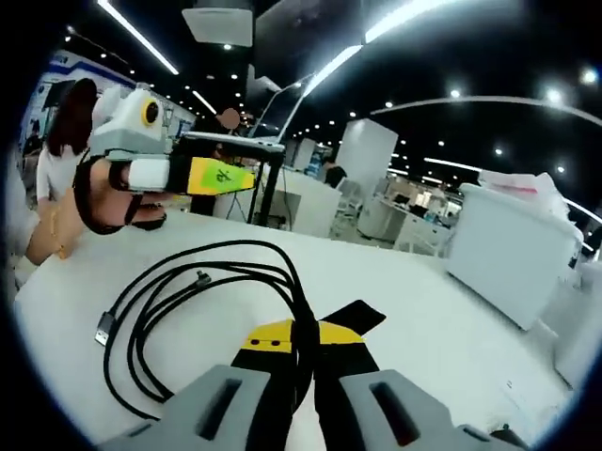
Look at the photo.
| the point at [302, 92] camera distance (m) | 0.46 |
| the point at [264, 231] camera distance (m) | 0.41 |
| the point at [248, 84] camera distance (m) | 1.10 |
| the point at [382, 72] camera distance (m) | 2.49 |
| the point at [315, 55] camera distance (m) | 2.51 |
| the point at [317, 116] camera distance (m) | 4.90 |
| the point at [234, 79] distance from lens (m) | 3.56 |
